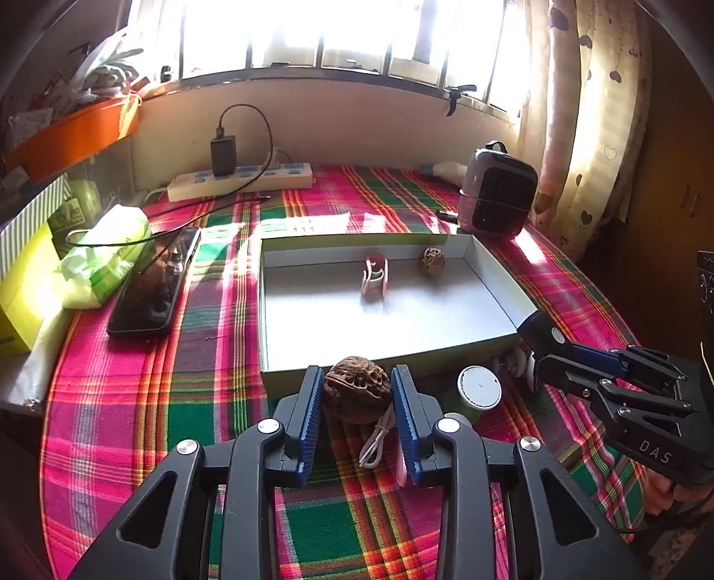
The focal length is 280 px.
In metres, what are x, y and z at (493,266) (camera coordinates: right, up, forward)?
(0.151, 0.041, 0.276)

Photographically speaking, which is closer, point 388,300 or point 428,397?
point 428,397

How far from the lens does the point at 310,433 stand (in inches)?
3.19

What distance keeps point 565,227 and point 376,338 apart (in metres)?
0.952

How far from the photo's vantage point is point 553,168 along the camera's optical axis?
0.408 m

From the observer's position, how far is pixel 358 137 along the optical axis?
50.9cm

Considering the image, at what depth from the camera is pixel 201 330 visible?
204mm

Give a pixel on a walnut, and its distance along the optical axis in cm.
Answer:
(356, 388), 10.5 cm

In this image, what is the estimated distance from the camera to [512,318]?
25.3 cm

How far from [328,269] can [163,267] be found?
0.589 feet

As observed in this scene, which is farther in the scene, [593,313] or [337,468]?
[593,313]

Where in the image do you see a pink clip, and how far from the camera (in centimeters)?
[375, 277], 26.0 centimeters

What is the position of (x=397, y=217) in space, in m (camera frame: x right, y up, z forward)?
(0.059, 0.124, 0.386)

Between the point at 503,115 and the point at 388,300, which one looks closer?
the point at 388,300

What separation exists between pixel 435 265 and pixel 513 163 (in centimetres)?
21.0

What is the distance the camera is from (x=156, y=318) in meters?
0.193

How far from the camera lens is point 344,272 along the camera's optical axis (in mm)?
274

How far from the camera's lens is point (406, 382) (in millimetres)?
103

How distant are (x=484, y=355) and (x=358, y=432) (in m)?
0.115
